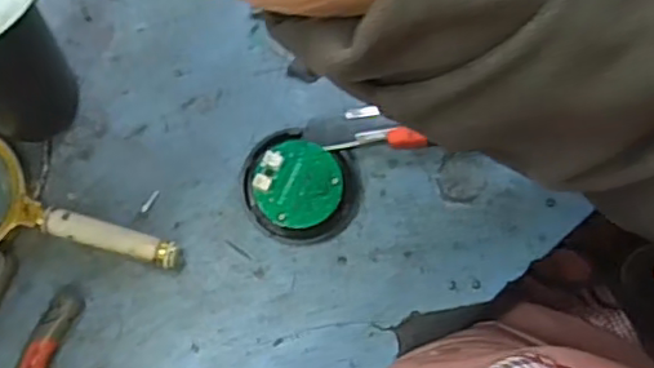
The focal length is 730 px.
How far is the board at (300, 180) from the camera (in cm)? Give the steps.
Edges: (242, 186), (360, 186)
Physical size ≈ 6.0 cm
Size in the image = 360 - 242 = 118 px
Depth = focal length × physical size / size in the image = 730 × 6.0 / 118 = 37.1 cm
